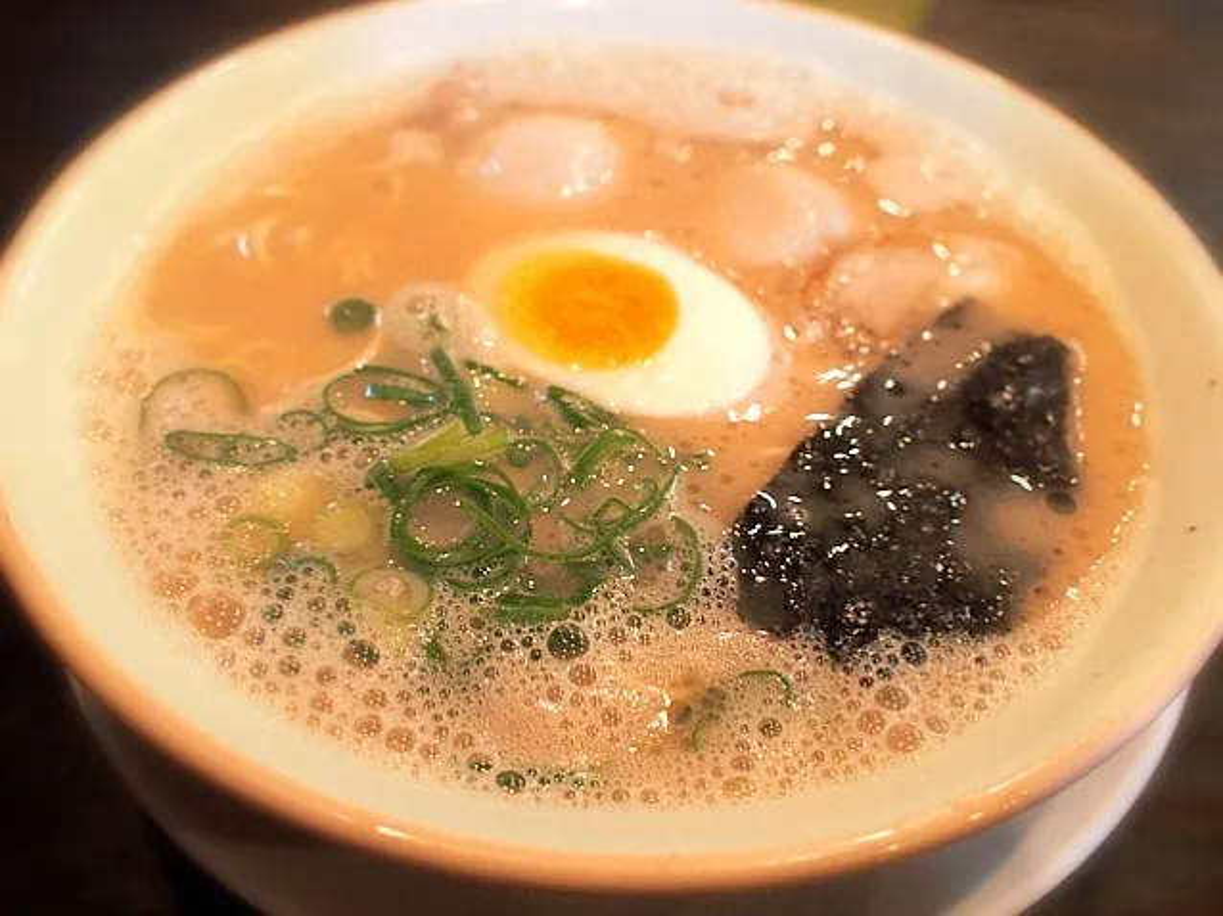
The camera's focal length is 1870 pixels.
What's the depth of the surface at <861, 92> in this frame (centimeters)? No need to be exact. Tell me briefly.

Roughly 37 centimetres.

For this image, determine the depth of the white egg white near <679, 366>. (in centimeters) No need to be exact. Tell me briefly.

Looks like 32 centimetres.

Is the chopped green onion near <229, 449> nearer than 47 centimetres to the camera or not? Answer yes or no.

Yes

